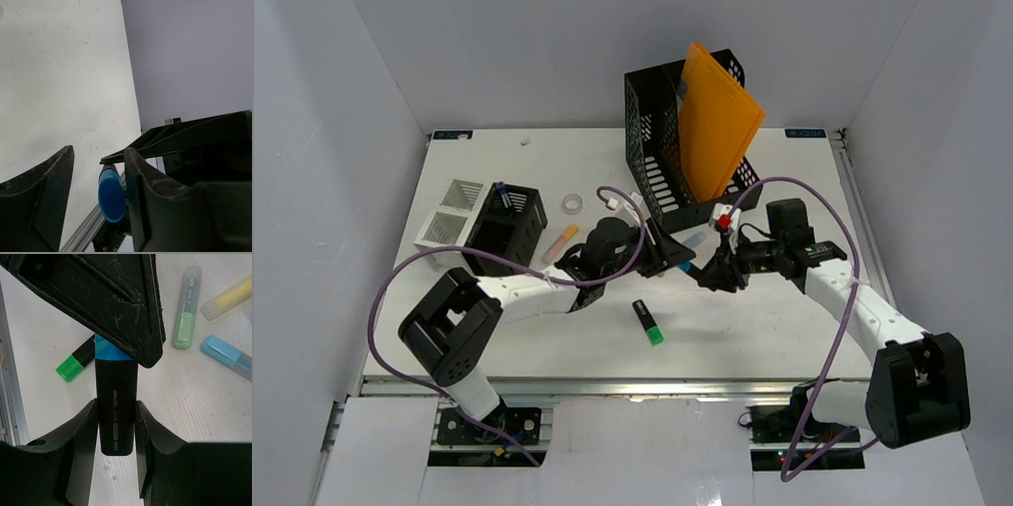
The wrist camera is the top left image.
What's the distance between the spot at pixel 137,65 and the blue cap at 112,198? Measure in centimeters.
54.2 centimeters
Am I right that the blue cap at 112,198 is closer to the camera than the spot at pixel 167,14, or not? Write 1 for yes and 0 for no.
1
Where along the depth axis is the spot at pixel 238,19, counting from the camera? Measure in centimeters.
49.9 centimeters
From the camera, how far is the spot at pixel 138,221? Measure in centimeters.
8.7 centimeters
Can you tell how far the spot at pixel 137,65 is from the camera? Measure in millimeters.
618 millimeters
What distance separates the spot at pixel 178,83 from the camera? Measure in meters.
0.599 meters
